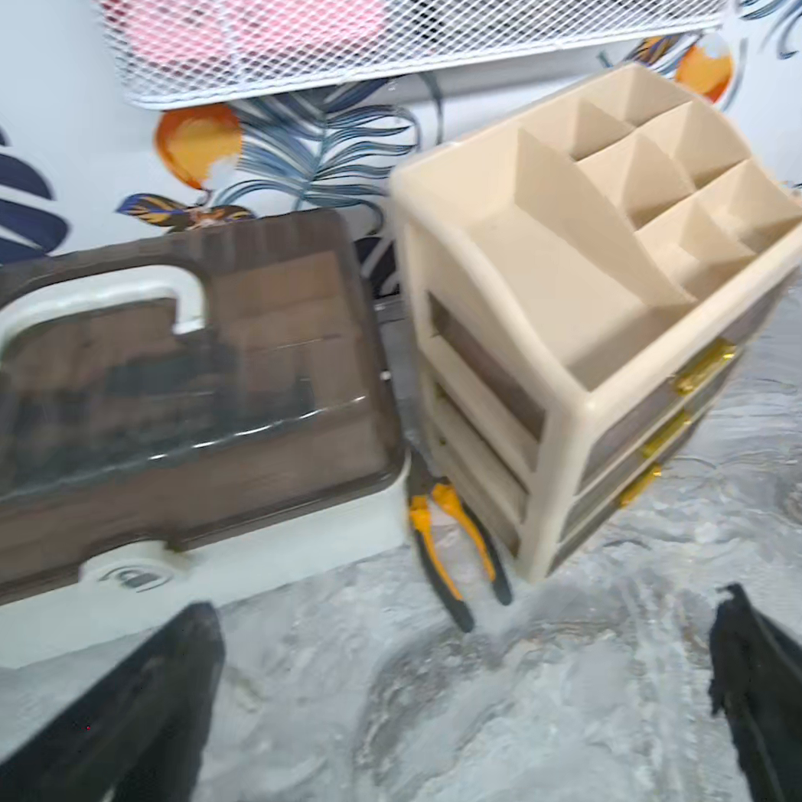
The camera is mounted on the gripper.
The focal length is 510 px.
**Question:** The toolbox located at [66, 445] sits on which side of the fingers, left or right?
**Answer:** left

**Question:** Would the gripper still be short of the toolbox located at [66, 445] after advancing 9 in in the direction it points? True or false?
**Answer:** false

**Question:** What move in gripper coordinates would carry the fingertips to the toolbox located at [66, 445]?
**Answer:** left by 8.3 in; down by 3.0 in; forward by 6.0 in

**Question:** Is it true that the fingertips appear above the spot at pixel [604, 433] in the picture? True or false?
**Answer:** false

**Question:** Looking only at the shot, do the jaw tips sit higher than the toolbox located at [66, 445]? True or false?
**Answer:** false

